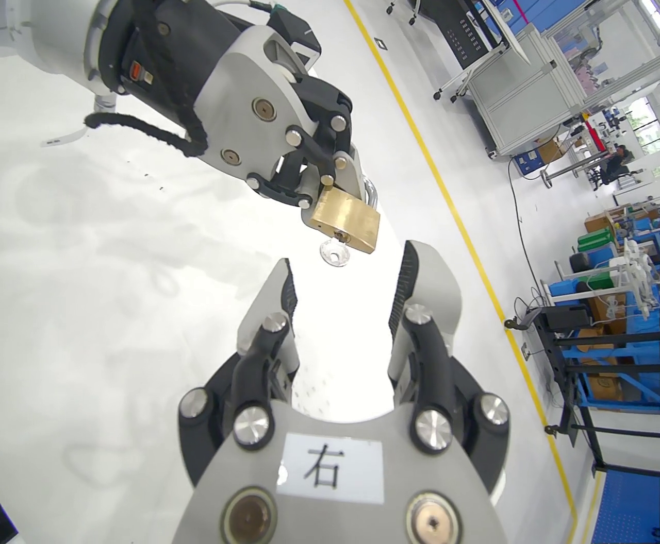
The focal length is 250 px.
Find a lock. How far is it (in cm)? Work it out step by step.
Position in the image: (346, 219)
Edges: (316, 203), (377, 234)
Span in the image = sqrt((377 - 316)^2 + (234 - 203)^2) = 68 px
Physical span ≈ 4.5 cm
Distance from the camera = focal length * physical span / span in the image = 250 * 4.5 / 68 = 16.5 cm
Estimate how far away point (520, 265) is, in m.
2.347
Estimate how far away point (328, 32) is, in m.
1.756
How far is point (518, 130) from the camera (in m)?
2.379
